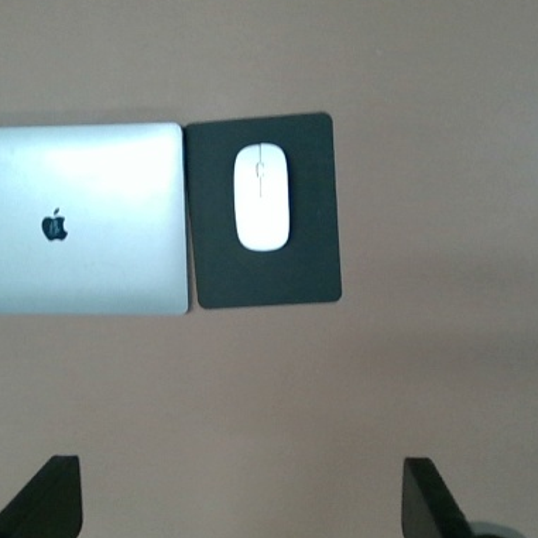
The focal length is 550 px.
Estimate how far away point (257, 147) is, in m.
0.59
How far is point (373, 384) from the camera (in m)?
0.63
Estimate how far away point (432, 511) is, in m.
0.12
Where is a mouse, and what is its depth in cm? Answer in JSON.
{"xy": [261, 198], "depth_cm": 59.7}
